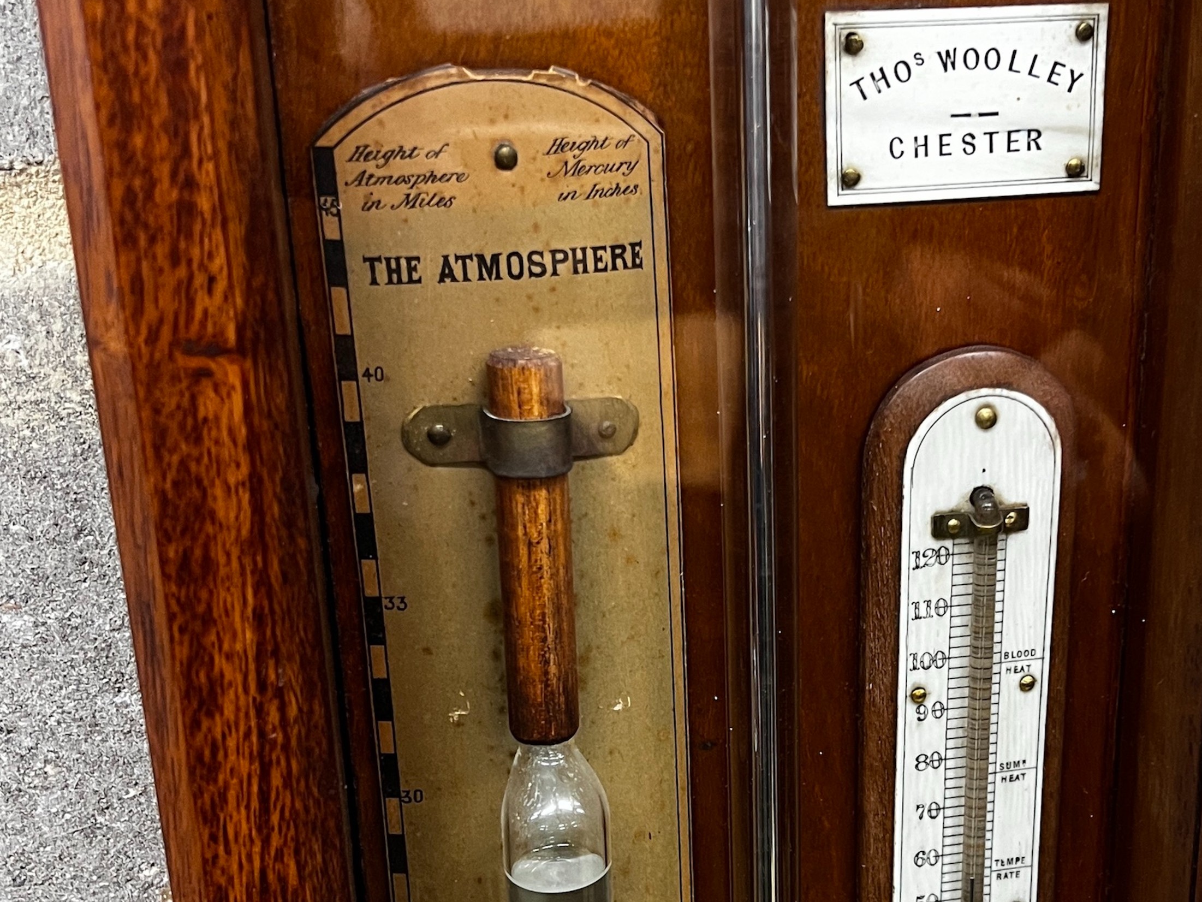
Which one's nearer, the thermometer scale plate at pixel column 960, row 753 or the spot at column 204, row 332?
the spot at column 204, row 332

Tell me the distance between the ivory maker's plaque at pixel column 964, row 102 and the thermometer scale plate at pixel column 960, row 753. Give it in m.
That's roughly 0.128 m.

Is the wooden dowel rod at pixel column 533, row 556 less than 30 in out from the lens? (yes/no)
Yes.

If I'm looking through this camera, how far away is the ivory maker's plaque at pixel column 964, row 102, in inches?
The ivory maker's plaque at pixel column 964, row 102 sits about 19.9 in away.

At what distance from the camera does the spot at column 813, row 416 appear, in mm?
Looks like 518 mm.

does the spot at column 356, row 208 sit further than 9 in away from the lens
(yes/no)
Yes.

